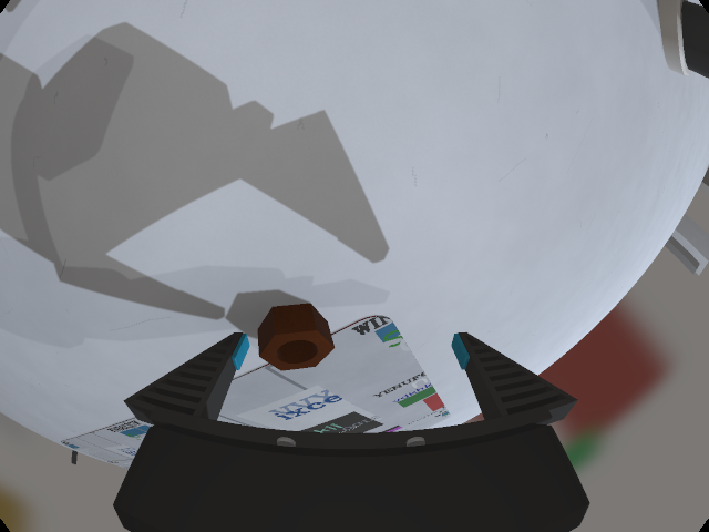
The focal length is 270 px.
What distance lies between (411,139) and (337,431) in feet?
1.016

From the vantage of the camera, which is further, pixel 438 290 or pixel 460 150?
pixel 438 290

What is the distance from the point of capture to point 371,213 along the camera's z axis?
105 mm

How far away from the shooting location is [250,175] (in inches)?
3.24

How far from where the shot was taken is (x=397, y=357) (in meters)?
0.187

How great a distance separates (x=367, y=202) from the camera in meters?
0.102

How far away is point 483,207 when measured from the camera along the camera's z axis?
4.70 inches

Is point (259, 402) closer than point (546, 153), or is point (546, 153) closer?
point (546, 153)

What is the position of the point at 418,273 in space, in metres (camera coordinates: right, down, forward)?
(0.033, 0.004, 0.136)

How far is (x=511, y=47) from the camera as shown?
69 millimetres

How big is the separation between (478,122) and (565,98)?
0.206 ft

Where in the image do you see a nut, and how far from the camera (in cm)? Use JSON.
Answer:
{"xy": [291, 328], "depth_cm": 11.4}

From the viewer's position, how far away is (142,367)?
0.126 metres

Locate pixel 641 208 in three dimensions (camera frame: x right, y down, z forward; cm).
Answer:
(35.1, -7.0, 19.0)

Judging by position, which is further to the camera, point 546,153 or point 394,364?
point 394,364

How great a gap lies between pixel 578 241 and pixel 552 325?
161 millimetres

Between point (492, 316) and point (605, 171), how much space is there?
0.148 meters

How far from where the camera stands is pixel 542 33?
6.5 cm
